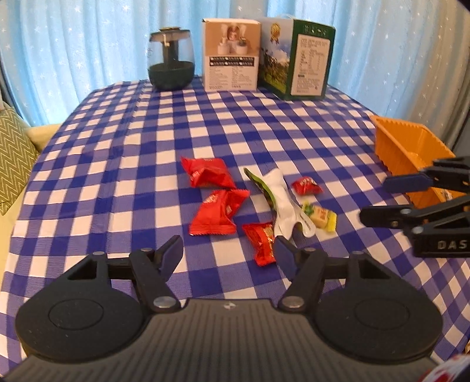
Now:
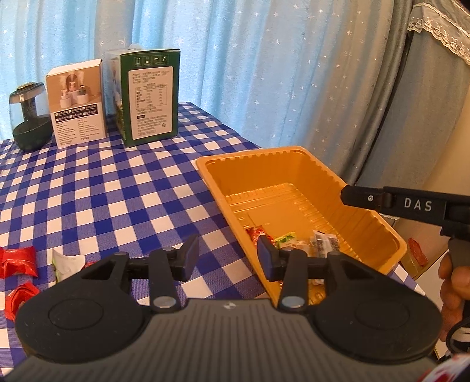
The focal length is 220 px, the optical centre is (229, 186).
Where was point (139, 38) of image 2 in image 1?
[269, 11]
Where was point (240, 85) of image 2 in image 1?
[355, 70]
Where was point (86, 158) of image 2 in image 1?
[246, 101]
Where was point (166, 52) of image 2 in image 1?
[326, 27]
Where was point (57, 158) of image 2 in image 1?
[211, 98]
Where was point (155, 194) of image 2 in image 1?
[329, 138]
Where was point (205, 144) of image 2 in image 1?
[349, 111]
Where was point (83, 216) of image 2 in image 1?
[271, 144]
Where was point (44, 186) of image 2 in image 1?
[211, 117]
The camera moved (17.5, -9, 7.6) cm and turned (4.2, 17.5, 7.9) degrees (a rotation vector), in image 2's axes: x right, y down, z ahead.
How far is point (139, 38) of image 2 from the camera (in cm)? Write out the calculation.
Same point in image 1: (269, 11)
Lens distortion: too large to triangulate
Depth by eye ≈ 59.8 cm
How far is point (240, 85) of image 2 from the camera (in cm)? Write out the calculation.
Same point in image 1: (355, 70)
Lens distortion: too large to triangulate
Depth by eye ≈ 79.5 cm
